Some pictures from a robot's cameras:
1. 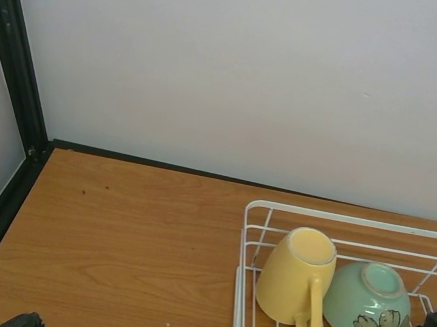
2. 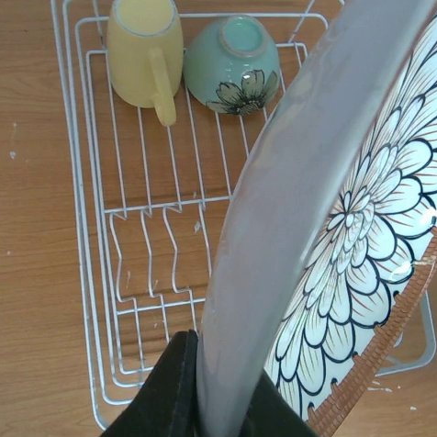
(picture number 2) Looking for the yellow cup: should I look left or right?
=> left
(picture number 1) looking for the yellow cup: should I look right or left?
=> right
